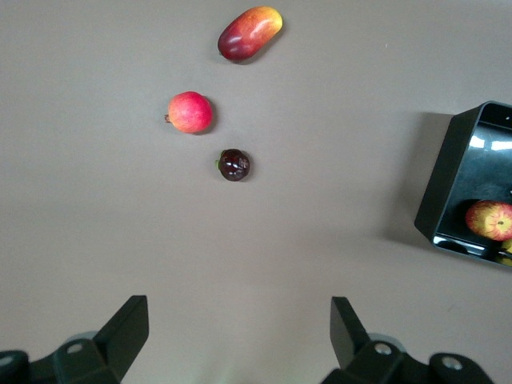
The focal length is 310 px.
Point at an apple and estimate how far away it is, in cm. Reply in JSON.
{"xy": [490, 220], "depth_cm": 52.1}
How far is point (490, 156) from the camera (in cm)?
56.9
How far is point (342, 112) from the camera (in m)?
0.584
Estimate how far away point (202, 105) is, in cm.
55.2
